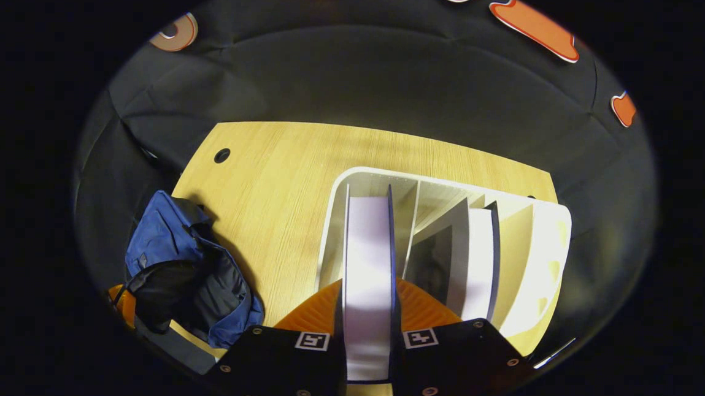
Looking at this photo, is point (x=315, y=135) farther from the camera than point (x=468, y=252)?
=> yes
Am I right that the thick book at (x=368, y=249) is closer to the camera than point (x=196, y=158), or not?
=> yes
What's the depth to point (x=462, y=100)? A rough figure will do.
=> Somewhere near 273 millimeters.
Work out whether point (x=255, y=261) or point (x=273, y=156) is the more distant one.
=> Point (x=273, y=156), it's more distant.
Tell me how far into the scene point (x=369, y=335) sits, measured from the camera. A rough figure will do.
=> The camera is 93 millimeters from point (x=369, y=335).
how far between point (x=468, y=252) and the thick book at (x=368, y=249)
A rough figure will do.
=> Close to 71 millimeters.
